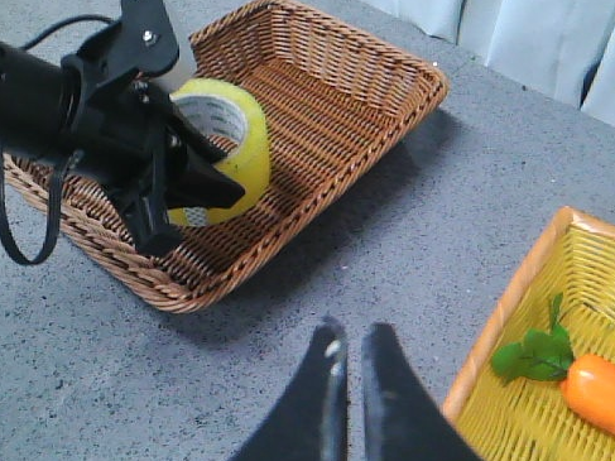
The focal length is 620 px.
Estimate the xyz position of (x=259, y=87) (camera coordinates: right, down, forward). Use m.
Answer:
(-0.049, -0.147, 0.634)

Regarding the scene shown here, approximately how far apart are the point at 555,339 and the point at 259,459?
36.9 centimetres

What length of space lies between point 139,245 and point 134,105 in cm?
8.0

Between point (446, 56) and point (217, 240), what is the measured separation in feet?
1.170

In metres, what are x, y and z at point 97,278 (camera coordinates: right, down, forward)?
(-0.165, 0.037, 0.506)

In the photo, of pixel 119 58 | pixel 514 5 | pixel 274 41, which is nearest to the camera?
pixel 119 58

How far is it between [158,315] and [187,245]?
6.0 centimetres

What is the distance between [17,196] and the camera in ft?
1.841

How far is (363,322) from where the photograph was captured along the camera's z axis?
0.476 m

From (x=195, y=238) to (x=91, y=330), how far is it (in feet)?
0.337

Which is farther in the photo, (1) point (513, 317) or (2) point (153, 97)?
(1) point (513, 317)

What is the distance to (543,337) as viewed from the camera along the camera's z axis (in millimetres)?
398

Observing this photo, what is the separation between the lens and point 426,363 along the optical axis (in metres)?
0.452

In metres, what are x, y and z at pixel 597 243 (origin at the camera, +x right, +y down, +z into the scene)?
(0.216, 0.009, 0.451)

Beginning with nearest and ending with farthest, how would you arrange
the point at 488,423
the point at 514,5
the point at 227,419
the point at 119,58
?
the point at 119,58 < the point at 488,423 < the point at 227,419 < the point at 514,5

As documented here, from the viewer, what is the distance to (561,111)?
2.056 ft

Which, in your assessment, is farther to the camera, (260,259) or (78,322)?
(78,322)

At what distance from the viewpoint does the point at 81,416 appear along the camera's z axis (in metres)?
0.436

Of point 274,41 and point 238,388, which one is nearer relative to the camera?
point 238,388

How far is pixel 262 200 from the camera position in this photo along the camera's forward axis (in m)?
0.537

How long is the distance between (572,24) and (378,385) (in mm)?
570

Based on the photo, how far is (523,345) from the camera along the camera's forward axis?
0.397 m

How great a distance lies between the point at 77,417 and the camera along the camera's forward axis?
43.6cm
